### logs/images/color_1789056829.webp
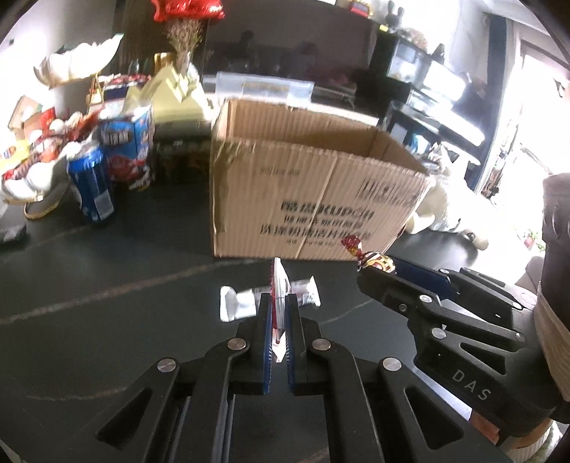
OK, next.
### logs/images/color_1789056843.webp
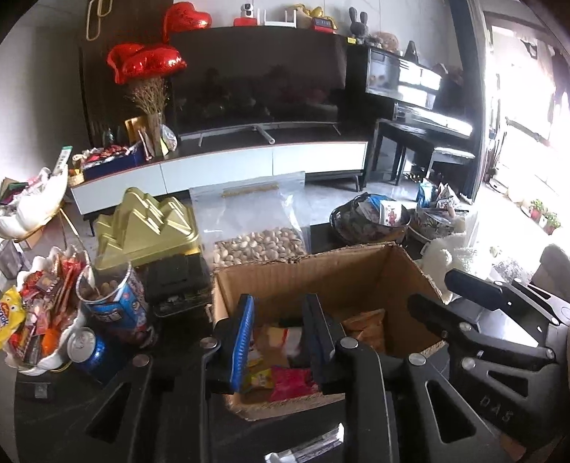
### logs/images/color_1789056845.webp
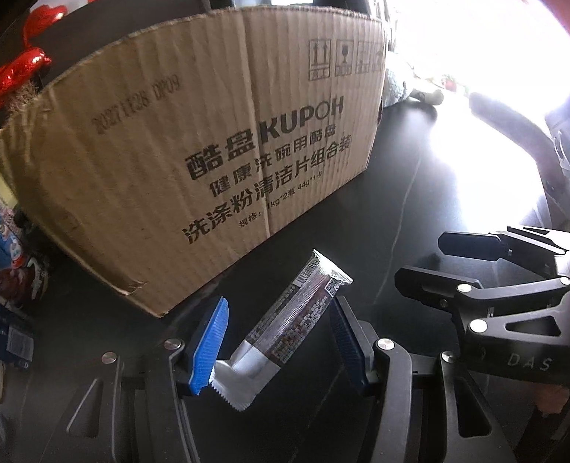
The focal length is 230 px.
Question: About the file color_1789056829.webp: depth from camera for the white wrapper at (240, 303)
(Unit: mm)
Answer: 213 mm

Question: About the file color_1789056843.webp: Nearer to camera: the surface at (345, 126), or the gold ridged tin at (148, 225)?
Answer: The gold ridged tin at (148, 225)

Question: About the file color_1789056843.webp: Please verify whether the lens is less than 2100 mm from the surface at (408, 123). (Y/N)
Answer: Y

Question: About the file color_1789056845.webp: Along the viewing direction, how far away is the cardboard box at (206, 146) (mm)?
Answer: 86 mm

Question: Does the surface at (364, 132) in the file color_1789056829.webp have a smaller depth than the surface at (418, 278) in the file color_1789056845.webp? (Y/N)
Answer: N

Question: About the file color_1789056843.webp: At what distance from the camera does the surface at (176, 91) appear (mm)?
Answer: 1097 mm

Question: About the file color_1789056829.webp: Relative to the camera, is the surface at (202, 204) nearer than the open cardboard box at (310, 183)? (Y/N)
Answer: N

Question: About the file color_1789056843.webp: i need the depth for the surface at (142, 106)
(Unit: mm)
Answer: 1027 mm

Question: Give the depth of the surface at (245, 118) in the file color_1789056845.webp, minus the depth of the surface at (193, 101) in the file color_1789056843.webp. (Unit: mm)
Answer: -1090 mm

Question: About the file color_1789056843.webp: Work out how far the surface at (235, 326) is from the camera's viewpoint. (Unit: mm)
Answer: 94 mm

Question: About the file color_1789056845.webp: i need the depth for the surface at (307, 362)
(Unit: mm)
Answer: 116 mm

